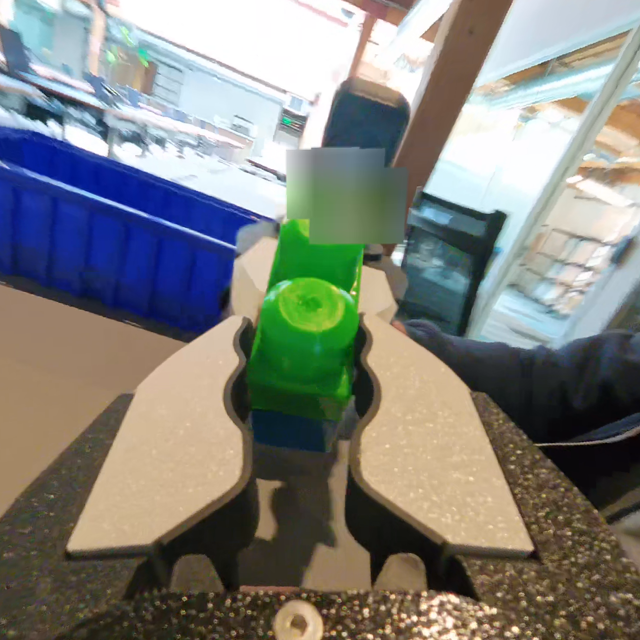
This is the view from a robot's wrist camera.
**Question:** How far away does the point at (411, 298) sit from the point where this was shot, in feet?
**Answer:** From where the picture was taken, the point at (411, 298) is about 4.5 feet away.

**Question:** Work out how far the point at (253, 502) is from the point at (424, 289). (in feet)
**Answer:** The point at (253, 502) and the point at (424, 289) are 4.2 feet apart.

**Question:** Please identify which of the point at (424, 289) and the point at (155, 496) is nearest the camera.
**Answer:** Of the two, the point at (424, 289) and the point at (155, 496), the one nearest the camera is the point at (155, 496).

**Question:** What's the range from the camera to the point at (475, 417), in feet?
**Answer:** Along the camera's viewing axis, the point at (475, 417) is 0.3 feet out.

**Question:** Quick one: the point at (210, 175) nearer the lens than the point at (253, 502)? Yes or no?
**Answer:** No.

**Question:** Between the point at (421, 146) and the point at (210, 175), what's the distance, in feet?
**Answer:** Measured point to point, the point at (421, 146) and the point at (210, 175) are 3.0 feet apart.

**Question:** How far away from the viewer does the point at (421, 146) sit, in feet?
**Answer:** From the lens, the point at (421, 146) is about 5.5 feet away.

